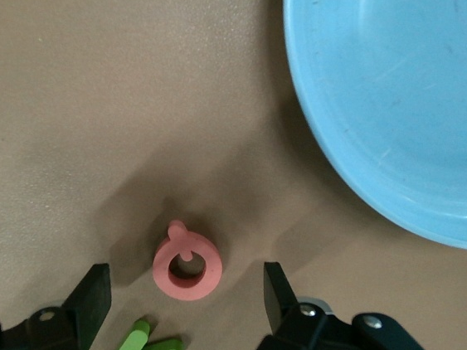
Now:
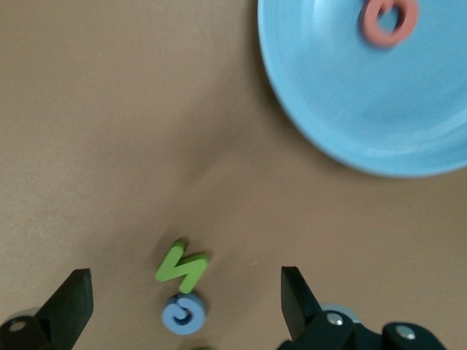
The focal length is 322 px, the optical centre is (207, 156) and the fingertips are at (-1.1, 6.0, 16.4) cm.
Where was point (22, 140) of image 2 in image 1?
out of view
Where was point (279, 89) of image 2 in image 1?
[306, 101]
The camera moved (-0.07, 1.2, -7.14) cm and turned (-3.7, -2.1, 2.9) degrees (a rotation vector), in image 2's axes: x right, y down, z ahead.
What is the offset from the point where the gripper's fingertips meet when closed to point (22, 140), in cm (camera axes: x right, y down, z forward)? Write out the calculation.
Match in image 1: out of view, so can't triangulate
Estimated depth ≈ 21.8 cm
Right of the camera = (x - centre x) · depth / focal length = (22 - 207) · 21.8 / 322 = -12.5 cm
Down from the camera = (y - centre y) · depth / focal length = (140 - 156) · 21.8 / 322 = -1.1 cm
From the fingertips = (right, down, depth) - fingertips = (-12.5, -1.1, 21.8) - (-1.1, 6.0, 16.4) = (-11.4, -7.1, 5.4) cm
Between the fingers? no
